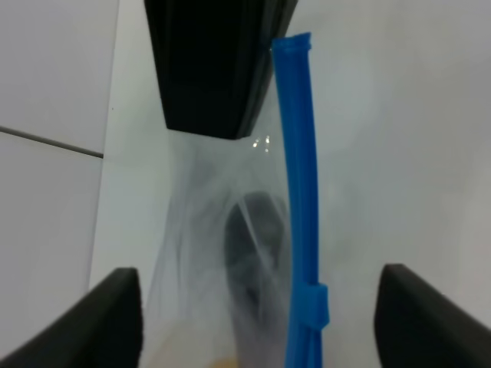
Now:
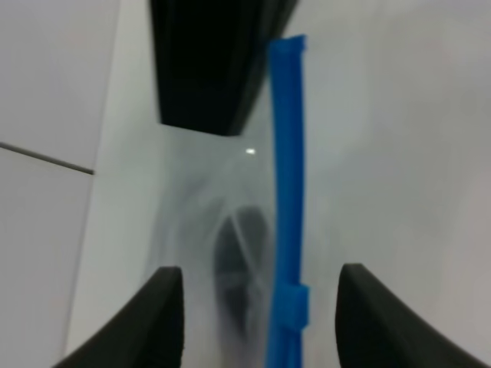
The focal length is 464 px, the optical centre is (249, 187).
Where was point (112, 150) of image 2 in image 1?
[120, 134]
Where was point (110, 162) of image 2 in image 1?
[119, 146]
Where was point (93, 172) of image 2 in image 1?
[102, 156]
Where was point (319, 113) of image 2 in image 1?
[326, 93]
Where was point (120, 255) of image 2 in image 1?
[132, 239]
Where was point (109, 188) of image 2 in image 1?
[119, 173]
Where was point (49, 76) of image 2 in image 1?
[55, 60]
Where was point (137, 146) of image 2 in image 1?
[145, 129]
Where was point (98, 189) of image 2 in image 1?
[108, 174]
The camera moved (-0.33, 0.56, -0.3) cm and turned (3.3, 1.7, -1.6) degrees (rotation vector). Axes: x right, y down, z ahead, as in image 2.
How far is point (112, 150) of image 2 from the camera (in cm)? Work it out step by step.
Match in image 1: (120, 134)
Lens distortion: small
Corrected for the turn = (120, 134) rotated by (-3.3, -1.7, 1.6) degrees = (107, 157)
Parallax in y = 157 - 150 = 7 px, too small to triangulate
Depth: about 37.4 cm
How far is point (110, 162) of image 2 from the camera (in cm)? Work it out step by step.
Match in image 1: (119, 146)
Lens distortion: small
Corrected for the turn = (119, 146) rotated by (-3.3, -1.7, 1.6) degrees = (105, 169)
Parallax in y = 169 - 162 = 7 px, too small to triangulate
Depth: about 37.2 cm
